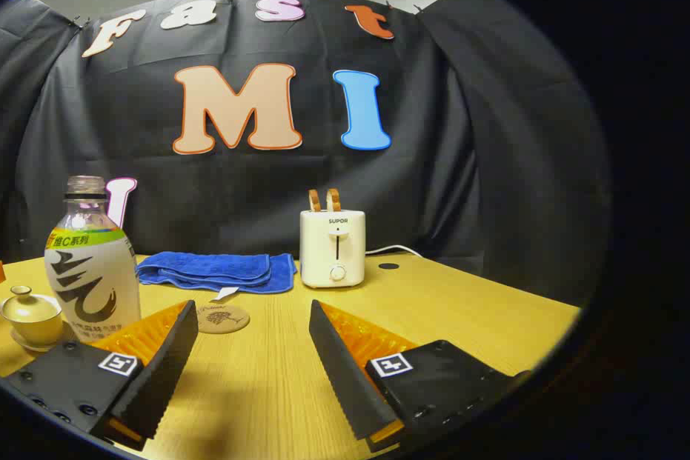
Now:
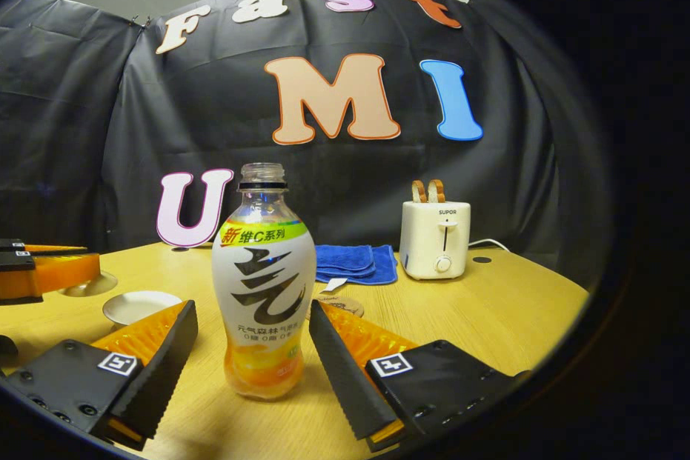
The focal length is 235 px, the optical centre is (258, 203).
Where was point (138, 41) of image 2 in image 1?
[71, 43]
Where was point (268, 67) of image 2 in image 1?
[178, 75]
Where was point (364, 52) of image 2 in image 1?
[276, 62]
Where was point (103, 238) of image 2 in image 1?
[16, 247]
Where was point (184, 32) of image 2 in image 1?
[113, 37]
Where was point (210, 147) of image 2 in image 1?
[115, 155]
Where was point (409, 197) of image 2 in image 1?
[307, 206]
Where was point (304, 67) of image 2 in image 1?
[213, 77]
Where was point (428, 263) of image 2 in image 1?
[321, 271]
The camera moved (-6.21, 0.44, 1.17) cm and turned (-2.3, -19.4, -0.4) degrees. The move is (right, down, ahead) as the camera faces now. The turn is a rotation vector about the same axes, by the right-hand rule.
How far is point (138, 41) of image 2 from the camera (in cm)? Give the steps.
Match in image 1: (71, 43)
Lens distortion: too large to triangulate
Depth ≈ 83.4 cm
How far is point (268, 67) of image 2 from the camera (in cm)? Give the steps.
Match in image 1: (178, 75)
Lens distortion: too large to triangulate
Depth ≈ 64.3 cm
